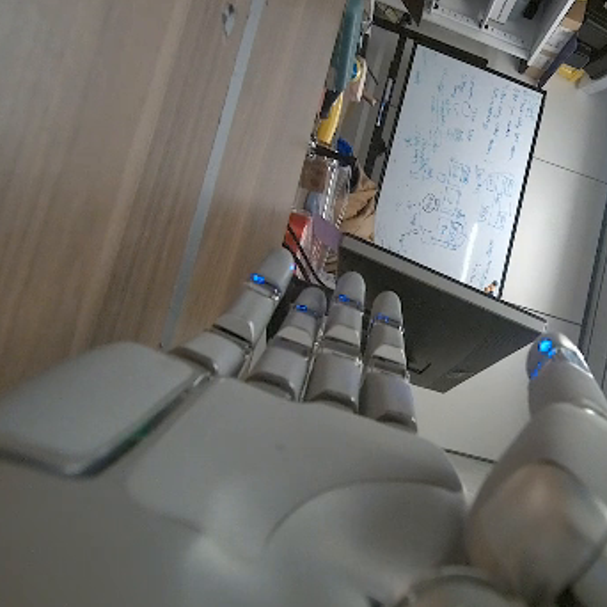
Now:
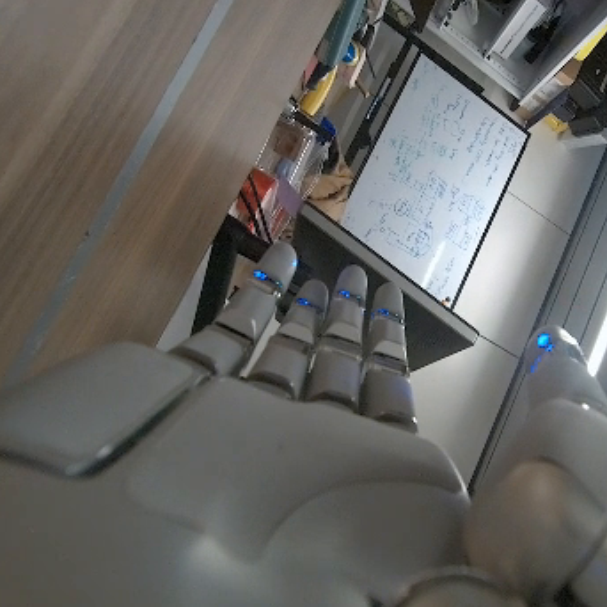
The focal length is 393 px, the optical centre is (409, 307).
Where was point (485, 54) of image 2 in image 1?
[482, 24]
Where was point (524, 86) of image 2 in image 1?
[529, 44]
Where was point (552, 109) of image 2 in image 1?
[564, 58]
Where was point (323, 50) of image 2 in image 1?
[331, 78]
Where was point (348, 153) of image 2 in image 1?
[367, 164]
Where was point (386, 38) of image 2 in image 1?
[378, 39]
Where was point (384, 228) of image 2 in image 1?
[416, 228]
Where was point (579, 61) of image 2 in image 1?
[583, 0]
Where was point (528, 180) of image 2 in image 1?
[553, 139]
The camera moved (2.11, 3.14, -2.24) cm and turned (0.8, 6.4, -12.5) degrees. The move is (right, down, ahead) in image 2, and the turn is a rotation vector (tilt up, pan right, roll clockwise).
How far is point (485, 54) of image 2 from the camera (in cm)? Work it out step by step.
Same point in image 1: (482, 24)
Lens distortion: small, but non-square pixels can throw off triangulation
Depth ≈ 222.9 cm
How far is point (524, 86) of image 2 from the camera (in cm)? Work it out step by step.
Same point in image 1: (529, 44)
Lens distortion: small, but non-square pixels can throw off triangulation
Depth ≈ 231.4 cm
